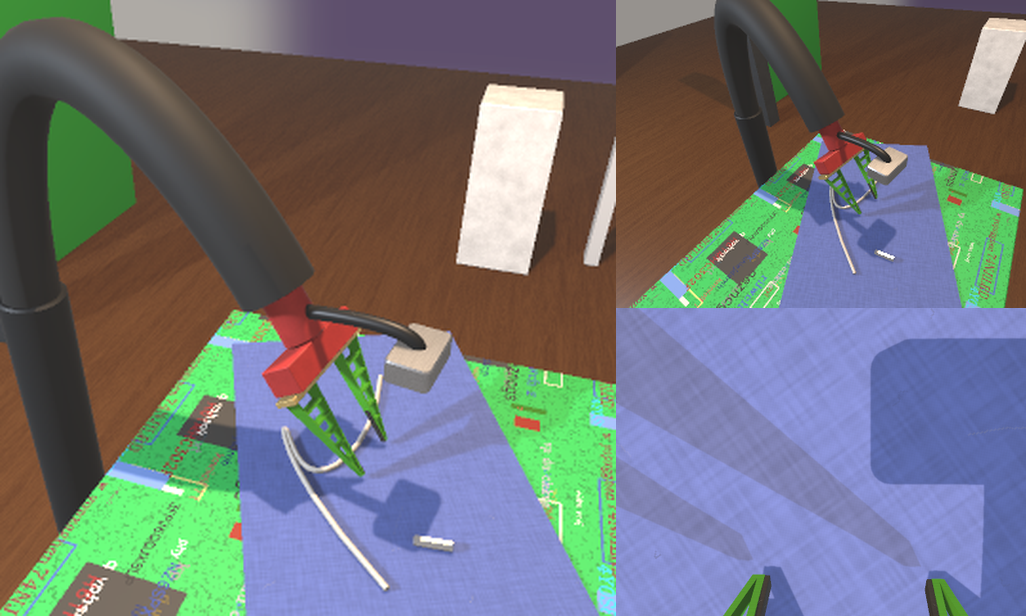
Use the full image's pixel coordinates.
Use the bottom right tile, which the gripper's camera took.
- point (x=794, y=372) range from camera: 13.0 cm.
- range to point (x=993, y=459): 12.4 cm.
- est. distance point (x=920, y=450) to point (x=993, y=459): 2.3 cm.
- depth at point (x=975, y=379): 12.5 cm.
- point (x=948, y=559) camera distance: 12.4 cm.
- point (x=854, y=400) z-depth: 12.8 cm.
